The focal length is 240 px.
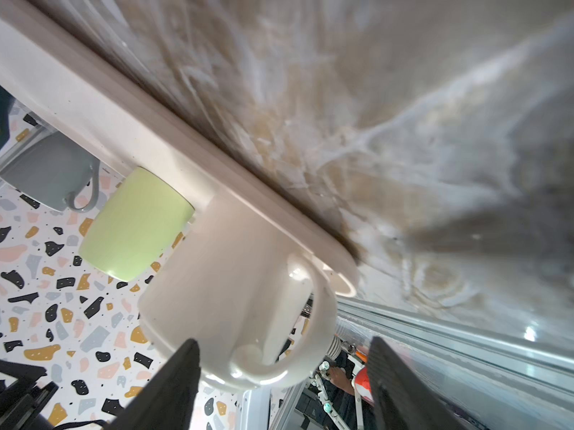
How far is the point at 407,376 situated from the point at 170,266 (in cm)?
11.2

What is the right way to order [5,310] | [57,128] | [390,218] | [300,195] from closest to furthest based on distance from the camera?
[390,218], [300,195], [57,128], [5,310]

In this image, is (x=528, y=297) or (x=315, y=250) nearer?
(x=528, y=297)

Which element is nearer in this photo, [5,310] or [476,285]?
[476,285]

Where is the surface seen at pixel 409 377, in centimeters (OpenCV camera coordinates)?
(3.6, 4.5, 7.2)

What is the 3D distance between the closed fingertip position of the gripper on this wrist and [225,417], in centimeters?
83.2

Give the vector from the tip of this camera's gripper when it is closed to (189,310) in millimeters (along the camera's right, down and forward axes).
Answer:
(-42, -9, 15)

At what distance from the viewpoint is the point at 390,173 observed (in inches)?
2.52

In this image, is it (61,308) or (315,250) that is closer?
(315,250)

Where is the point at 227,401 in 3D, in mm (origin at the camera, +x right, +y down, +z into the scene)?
(-181, 527, 729)

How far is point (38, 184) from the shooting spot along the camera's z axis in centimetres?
32.0

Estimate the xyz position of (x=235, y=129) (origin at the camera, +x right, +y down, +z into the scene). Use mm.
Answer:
(-19, -30, 90)

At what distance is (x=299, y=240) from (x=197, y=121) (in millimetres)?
65

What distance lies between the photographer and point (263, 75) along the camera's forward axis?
6.1cm

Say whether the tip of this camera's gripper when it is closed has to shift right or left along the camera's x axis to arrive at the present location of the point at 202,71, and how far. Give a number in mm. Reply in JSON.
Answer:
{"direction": "left", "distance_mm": 23}

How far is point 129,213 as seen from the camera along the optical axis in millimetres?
248

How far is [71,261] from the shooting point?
675mm

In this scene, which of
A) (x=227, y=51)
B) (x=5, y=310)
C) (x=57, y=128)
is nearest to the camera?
(x=227, y=51)

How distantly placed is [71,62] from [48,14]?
27 millimetres

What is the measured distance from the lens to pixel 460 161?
0.050 m

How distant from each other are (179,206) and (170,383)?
8.93 inches

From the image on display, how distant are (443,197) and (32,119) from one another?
97.3 centimetres

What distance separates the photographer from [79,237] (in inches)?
27.11

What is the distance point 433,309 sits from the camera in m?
0.127

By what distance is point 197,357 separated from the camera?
0.300ft

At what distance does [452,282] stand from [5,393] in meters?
0.515

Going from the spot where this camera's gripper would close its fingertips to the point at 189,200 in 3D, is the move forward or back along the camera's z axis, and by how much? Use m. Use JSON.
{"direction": "forward", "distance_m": 0.179}
